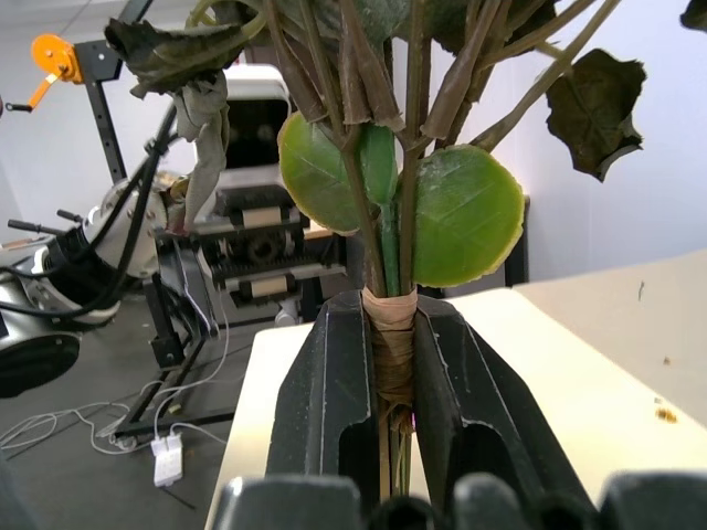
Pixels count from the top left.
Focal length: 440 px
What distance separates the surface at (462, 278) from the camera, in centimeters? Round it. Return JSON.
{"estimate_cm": 8}

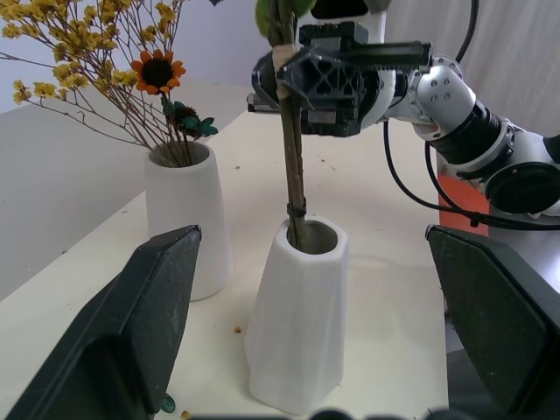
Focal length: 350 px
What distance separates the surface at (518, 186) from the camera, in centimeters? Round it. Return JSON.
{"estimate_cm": 31}

